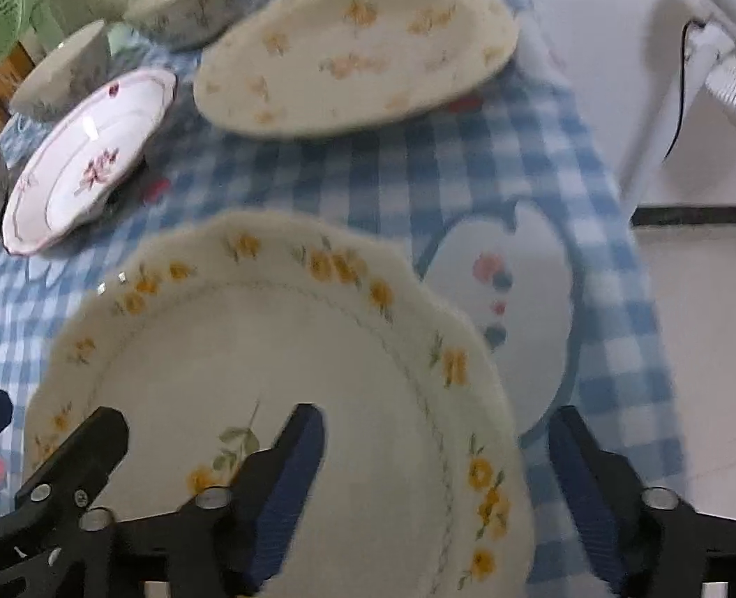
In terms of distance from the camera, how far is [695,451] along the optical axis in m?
0.69

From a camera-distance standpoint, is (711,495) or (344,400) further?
(711,495)

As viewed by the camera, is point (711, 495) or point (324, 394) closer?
point (324, 394)

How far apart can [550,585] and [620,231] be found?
15.4 centimetres

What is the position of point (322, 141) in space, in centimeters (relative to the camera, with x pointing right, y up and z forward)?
(-2.8, 8.9, 23.2)

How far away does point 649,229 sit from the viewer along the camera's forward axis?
934 mm

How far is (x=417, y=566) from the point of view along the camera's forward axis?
119 mm

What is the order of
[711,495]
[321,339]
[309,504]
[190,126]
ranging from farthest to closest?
[711,495] > [190,126] > [321,339] > [309,504]

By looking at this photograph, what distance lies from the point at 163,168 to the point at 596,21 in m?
0.60

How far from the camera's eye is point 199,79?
0.787 feet

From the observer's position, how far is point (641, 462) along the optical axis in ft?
0.42

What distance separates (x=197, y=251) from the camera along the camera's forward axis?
0.575ft

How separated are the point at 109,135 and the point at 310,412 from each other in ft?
1.03

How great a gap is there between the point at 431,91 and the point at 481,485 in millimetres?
171

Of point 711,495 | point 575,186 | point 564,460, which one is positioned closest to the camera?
point 564,460

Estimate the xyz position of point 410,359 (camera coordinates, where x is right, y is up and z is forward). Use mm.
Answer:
(14, -20, 143)

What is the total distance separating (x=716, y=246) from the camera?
0.87 metres

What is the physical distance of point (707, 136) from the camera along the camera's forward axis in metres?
0.63

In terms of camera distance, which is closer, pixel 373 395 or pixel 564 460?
pixel 564 460

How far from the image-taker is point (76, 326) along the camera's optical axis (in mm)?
169

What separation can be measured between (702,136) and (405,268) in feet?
2.91

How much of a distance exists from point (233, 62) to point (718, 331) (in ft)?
3.60

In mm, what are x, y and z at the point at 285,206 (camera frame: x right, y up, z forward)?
(-42, 46, 211)
